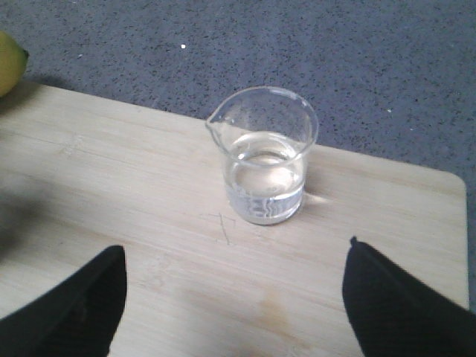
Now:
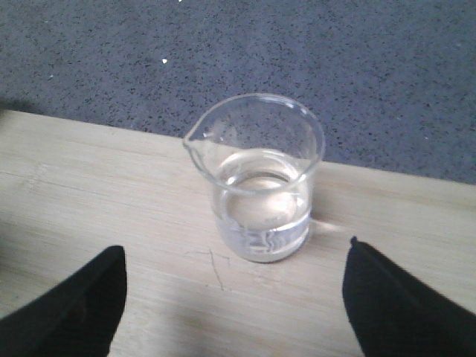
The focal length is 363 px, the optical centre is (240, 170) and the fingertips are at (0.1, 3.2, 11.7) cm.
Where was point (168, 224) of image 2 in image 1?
[185, 190]
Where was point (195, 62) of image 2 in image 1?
[211, 49]
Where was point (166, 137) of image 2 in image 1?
[185, 117]
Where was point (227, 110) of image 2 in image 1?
[241, 98]
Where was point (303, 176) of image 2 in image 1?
[299, 156]
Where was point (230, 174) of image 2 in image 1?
[240, 151]
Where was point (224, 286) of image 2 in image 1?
[230, 242]
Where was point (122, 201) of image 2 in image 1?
[147, 170]
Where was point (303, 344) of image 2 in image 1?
[289, 288]
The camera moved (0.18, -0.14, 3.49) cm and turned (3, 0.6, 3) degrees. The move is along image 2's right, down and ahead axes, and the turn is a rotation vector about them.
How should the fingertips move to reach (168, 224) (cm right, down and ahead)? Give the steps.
Match in image 1: (185, 190)
Lens distortion: small
Without the rotation = (185, 190) rotated by (-3, -0.6, -3) degrees = (182, 212)
Shift in x = 182 - 168 = 14 px
Pixels from centre = 182 - 240 = -58 px
Depth = (focal length * move right - pixels from centre * move ahead) / shift = (363 * 0.18 - (-58) * 3.49) / 14 = (65.34 - (-202.42)) / 14 = 267.76 / 14 = 19.1 cm
Right of the camera = (x - centre x) * depth / focal length = (168 - 240) * 19.1 / 363 = -3.8 cm
Down from the camera = (y - centre y) * depth / focal length = (224 - 170) * 19.1 / 363 = 2.8 cm
From the fingertips = (right, down, depth) - fingertips = (-3.8, 2.8, 19.1) - (0.1, 3.2, 11.7) = (-3.9, -0.4, 7.4) cm
Between the fingers? no
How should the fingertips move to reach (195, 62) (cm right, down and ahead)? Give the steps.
Match in image 1: (211, 49)
Lens distortion: small
Without the rotation = (211, 49) rotated by (-3, -0.6, -3) degrees = (202, 71)
Shift in y = 71 - 62 = 9 px, too small to triangulate
Estimated depth ≈ 29.9 cm
Right of the camera = (x - centre x) * depth / focal length = (195 - 240) * 29.9 / 363 = -3.7 cm
Down from the camera = (y - centre y) * depth / focal length = (62 - 170) * 29.9 / 363 = -8.9 cm
From the fingertips = (right, down, depth) - fingertips = (-3.7, -8.9, 29.9) - (0.1, 3.2, 11.7) = (-3.8, -12.1, 18.2) cm
Between the fingers? no
